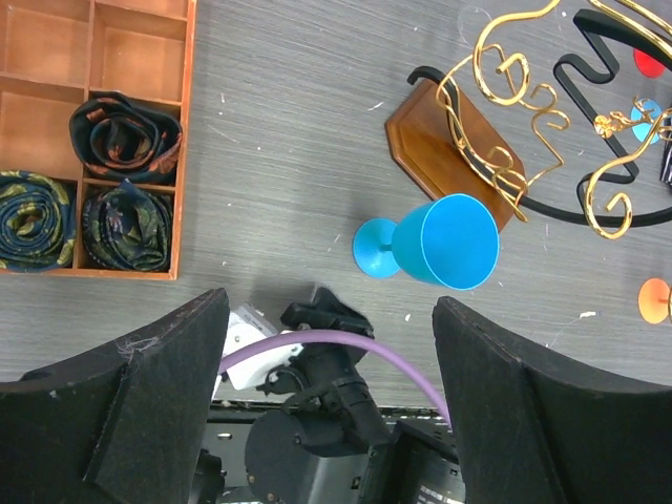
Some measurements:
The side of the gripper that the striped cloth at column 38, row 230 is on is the left.
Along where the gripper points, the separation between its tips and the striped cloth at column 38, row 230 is 168 mm.
